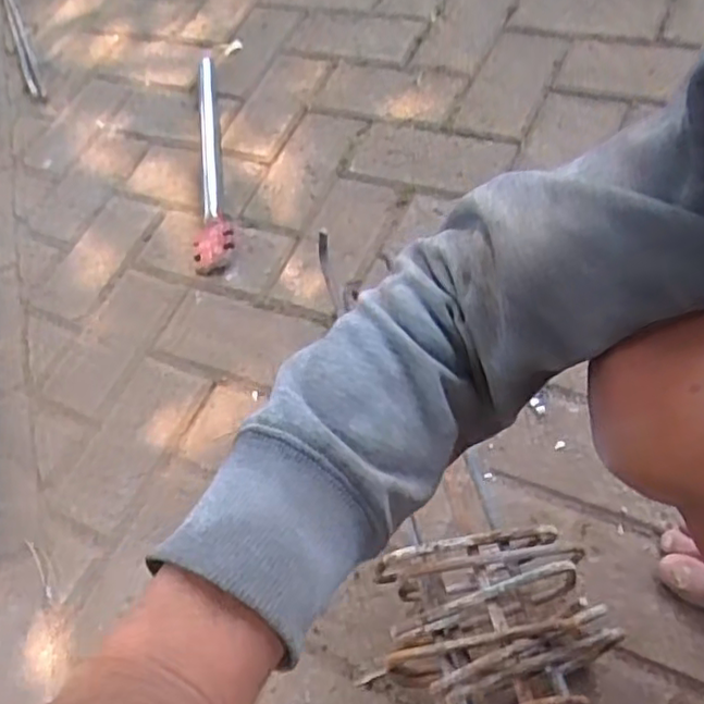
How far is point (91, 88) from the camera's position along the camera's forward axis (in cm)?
105.7

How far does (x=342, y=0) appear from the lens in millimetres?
1120

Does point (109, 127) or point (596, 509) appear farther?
point (109, 127)

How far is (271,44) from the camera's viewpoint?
3.568 ft

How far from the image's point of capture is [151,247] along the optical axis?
2.998 feet

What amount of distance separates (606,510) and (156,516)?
1.416 ft

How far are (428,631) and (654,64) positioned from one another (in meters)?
0.75

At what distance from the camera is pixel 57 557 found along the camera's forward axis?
712mm

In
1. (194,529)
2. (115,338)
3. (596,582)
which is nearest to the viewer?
(194,529)

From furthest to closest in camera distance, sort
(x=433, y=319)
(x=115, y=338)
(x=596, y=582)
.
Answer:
(x=115, y=338)
(x=596, y=582)
(x=433, y=319)

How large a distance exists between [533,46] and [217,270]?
52.9 centimetres

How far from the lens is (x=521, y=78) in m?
0.93

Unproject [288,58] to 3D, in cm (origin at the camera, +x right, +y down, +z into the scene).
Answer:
(-9.4, -43.8, 104.8)

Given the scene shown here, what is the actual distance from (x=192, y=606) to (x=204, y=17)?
1072 mm

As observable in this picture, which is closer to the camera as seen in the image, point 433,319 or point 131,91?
point 433,319

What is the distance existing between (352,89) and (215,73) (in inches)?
8.90

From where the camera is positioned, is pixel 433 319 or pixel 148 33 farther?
pixel 148 33

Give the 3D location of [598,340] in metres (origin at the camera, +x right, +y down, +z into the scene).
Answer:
(0.098, -0.005, 0.283)

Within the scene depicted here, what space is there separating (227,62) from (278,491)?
95.5 cm

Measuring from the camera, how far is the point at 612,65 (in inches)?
35.82

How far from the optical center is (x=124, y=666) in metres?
0.25

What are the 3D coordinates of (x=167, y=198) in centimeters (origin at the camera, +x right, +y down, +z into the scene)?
(-24.6, -20.4, 93.5)

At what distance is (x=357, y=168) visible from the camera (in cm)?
90.9
